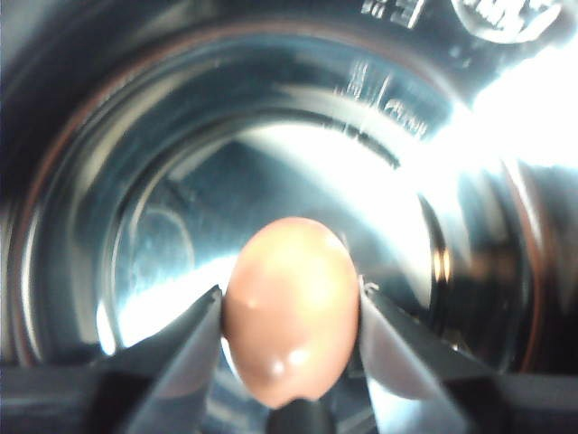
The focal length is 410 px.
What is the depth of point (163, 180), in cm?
17.1
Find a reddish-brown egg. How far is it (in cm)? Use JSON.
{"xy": [289, 312], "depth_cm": 10.6}
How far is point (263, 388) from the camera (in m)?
0.108
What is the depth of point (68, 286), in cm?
15.9
